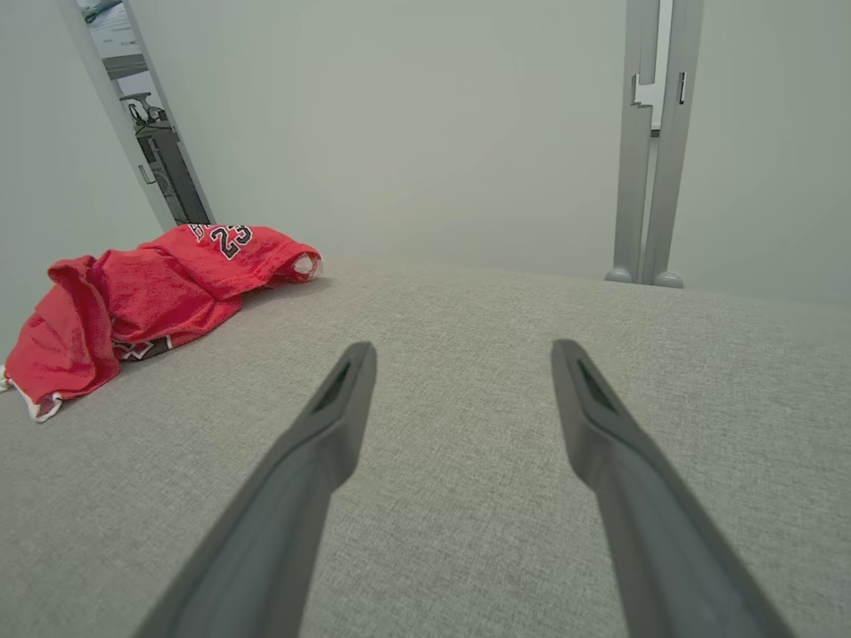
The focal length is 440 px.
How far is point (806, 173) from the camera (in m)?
0.490
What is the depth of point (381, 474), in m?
0.223
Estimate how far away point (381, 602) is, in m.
0.173
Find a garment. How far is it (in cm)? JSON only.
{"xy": [134, 304], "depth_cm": 34.7}
